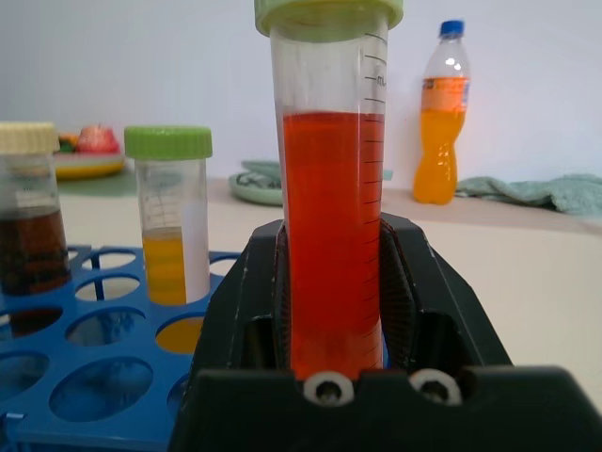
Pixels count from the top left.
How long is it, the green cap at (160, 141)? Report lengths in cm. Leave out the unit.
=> 3.4
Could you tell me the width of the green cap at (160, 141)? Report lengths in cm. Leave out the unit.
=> 1.3
